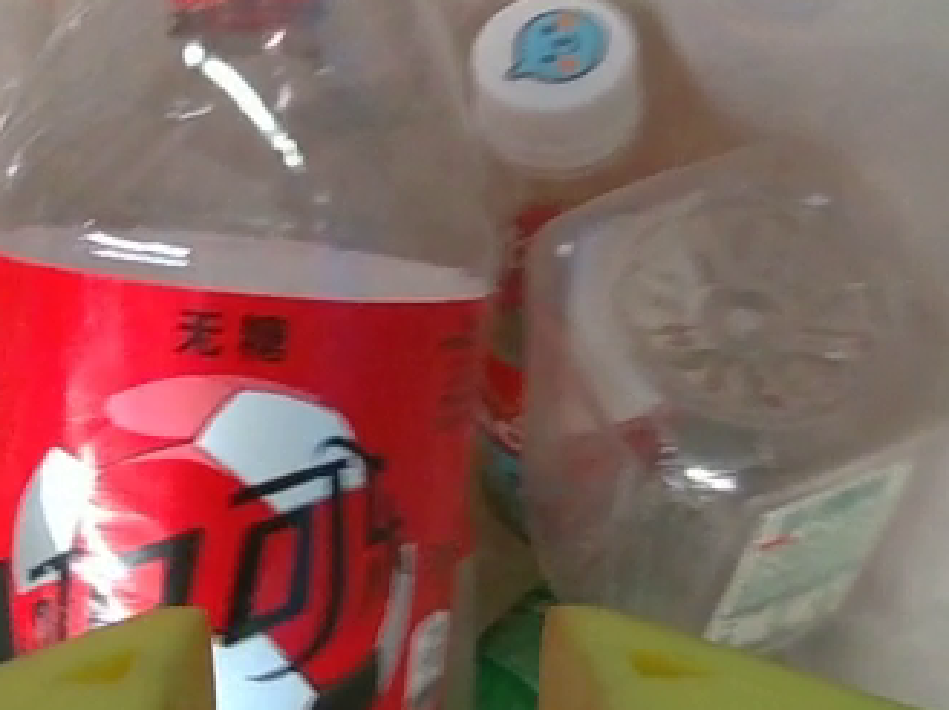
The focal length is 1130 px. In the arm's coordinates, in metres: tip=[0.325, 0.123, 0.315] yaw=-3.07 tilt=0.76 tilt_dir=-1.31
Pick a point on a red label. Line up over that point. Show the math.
Red label: at (243, 457)
Spot straight below the gripper: (446, 632)
Gap right in the picture ≈ -0.020 m
Gap up in the picture ≈ 0.020 m
Picture right, in the arm's axes = (cos(yaw), sin(yaw)) = (cos(-3.07), sin(-3.07)) = (-0.997, -0.072)
Picture up, in the arm's axes = (-sin(yaw), cos(yaw)) = (0.072, -0.997)
Move = gap right × picture right + gap up × picture up = -0.020 × (-0.997, -0.072) + 0.020 × (0.072, -0.997) = (0.021, -0.018) m
Goal = tip + move = (0.325, 0.123) + (0.021, -0.018) = (0.346, 0.105) m
Distance to move = √(0.021² + (-0.018)²) = 0.028 m
Lined up already (within 0.02 m)? 0.028 ≥ 0.02, so no
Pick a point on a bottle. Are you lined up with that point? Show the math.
Bottle: at (235, 261)
Spot straight below the gripper: (446, 632)
Gap right in the picture ≈ -0.022 m
Gap up in the picture ≈ 0.044 m
Picture right, in the arm's axes = (cos(yaw), sin(yaw)) = (cos(-3.07), sin(-3.07)) = (-0.997, -0.072)
Picture up, in the arm's axes = (-sin(yaw), cos(yaw)) = (0.072, -0.997)
Move = gap right × picture right + gap up × picture up = -0.022 × (-0.997, -0.072) + 0.044 × (0.072, -0.997) = (0.025, -0.042) m
Goal = tip + move = (0.325, 0.123) + (0.025, -0.042) = (0.350, 0.081) m
Distance to move = √(0.025² + (-0.042)²) = 0.049 m
Lined up (within 0.02 m)? 0.049 ≥ 0.02, so no
